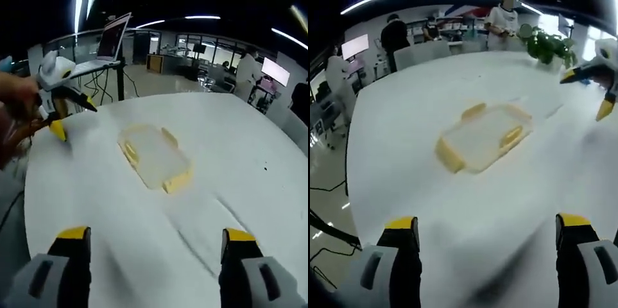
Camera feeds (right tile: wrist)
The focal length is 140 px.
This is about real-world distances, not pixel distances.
Q: How far does point x=599, y=176 sit from point x=453, y=67?
A: Point x=453, y=67 and point x=599, y=176 are 28.8 in apart.
Q: Can you tell how far point x=397, y=159 is from the camera?
A: The range from the camera to point x=397, y=159 is 9.1 in.
Q: How far does the white table at x=406, y=116 lie from the point of view of this shot?
A: The estimated depth of the white table at x=406, y=116 from the camera is 12.5 in.
Q: Please tell me the depth of point x=477, y=200 as seen from the camera.
A: From the lens, point x=477, y=200 is about 6.8 in away.
Q: Is point x=457, y=160 further back in the scene than point x=414, y=78? True or false?
A: false
Q: which is deeper point x=453, y=67 or point x=488, y=266
A: Of point x=453, y=67 and point x=488, y=266, the one farther from the camera is point x=453, y=67.
Q: what depth is point x=599, y=176 at
A: Measured from the camera, point x=599, y=176 is 6.3 in away.
